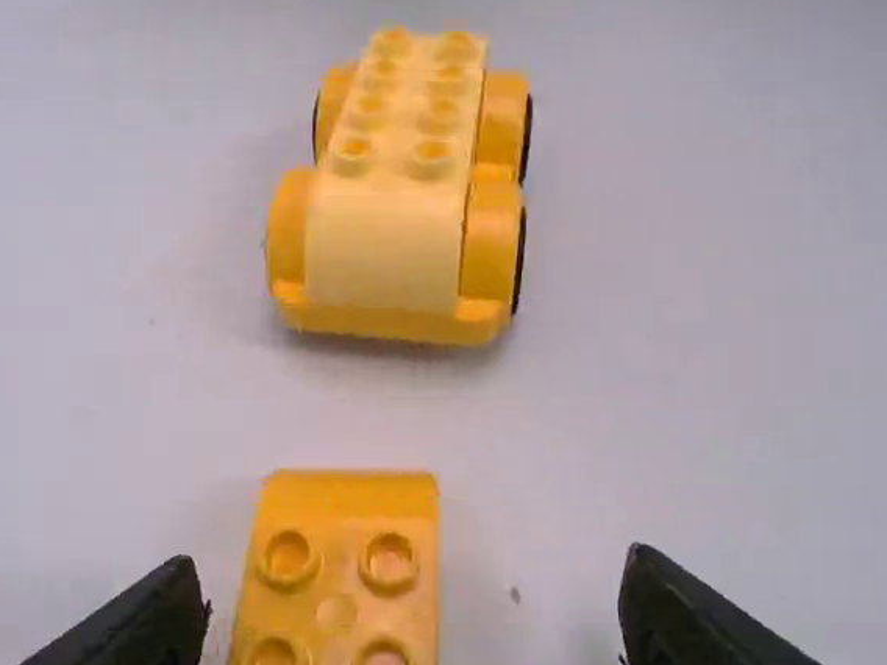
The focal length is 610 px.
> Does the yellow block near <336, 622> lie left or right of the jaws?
left
